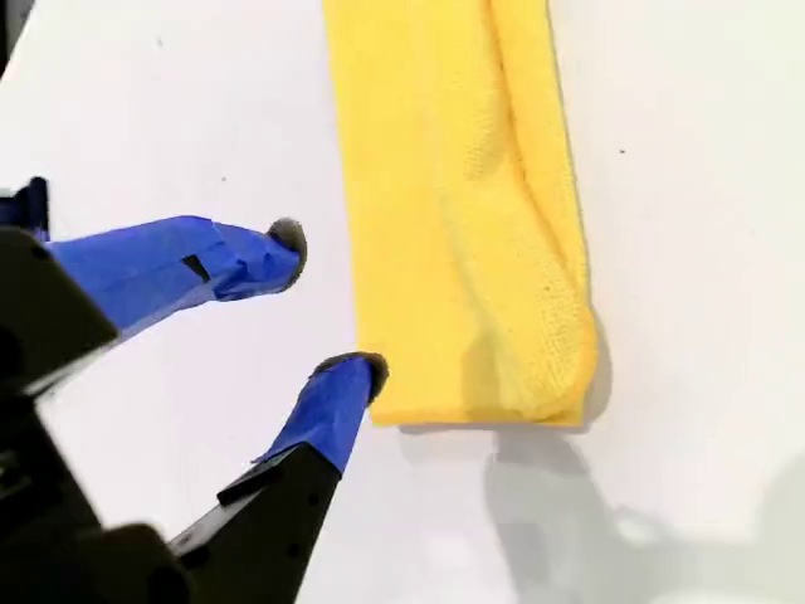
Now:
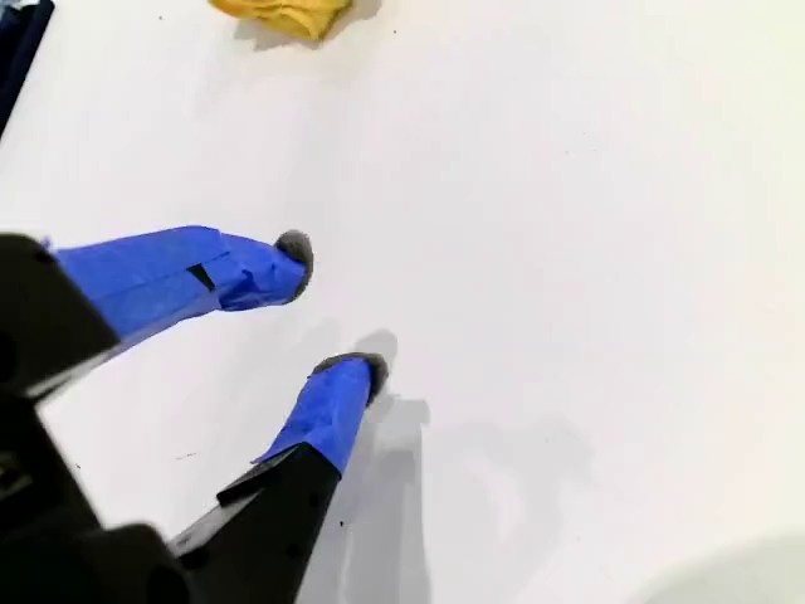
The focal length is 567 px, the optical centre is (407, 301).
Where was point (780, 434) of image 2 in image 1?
out of view
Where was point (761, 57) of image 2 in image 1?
out of view
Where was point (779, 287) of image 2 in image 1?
out of view
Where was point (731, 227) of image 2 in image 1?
out of view
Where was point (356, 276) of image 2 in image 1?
[717, 449]
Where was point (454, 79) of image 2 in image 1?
[751, 211]
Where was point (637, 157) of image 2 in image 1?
out of view
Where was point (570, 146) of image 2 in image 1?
out of view
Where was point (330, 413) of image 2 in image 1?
on the gripper
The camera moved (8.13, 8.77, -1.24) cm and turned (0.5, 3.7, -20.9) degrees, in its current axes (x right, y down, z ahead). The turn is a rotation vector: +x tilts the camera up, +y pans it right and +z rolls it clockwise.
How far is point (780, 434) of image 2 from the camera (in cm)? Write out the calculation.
In image 1: out of view, so can't triangulate
Depth ≈ 10.9 cm
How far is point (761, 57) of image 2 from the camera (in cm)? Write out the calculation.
In image 1: out of view, so can't triangulate
Depth ≈ 13.2 cm
